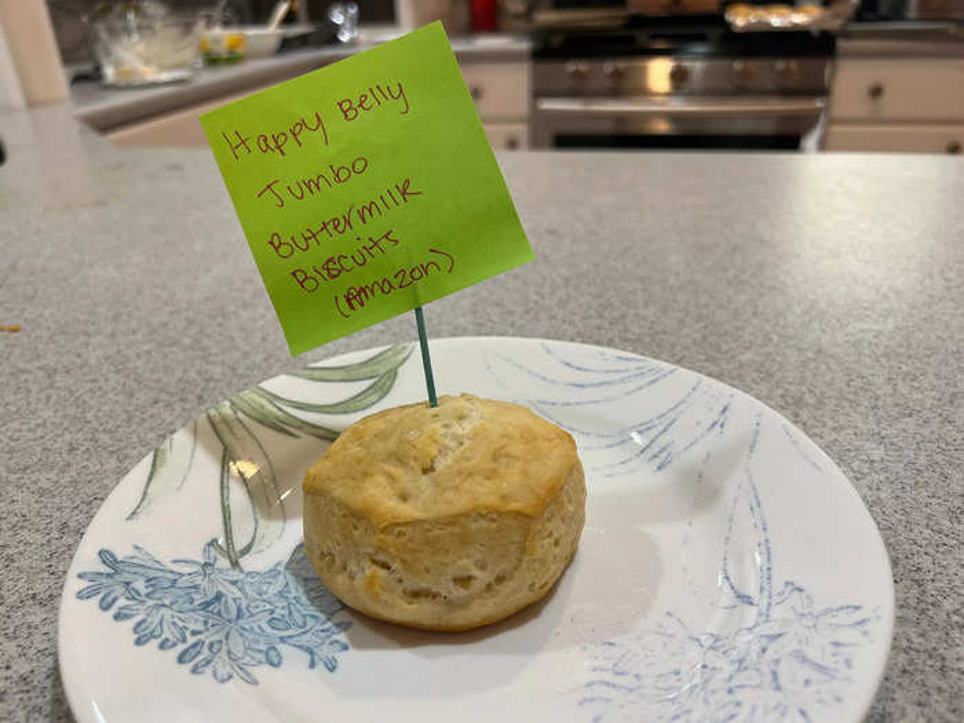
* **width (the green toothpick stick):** 0.2 cm
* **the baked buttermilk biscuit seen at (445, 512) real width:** 8.0 cm
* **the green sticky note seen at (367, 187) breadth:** 7.4 cm
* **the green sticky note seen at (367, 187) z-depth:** 28.7 cm
